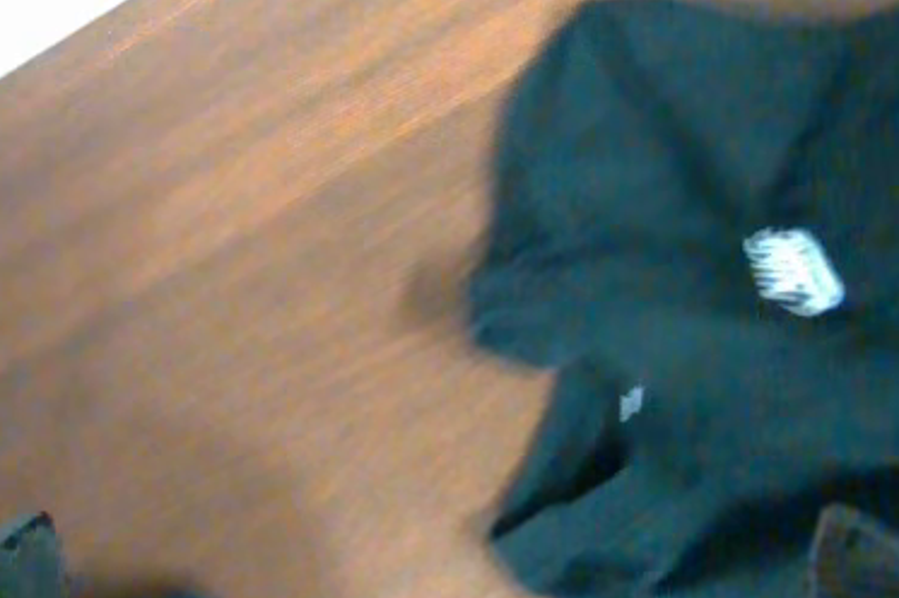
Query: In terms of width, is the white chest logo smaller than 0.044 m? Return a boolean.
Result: True
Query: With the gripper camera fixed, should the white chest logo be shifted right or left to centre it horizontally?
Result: Left
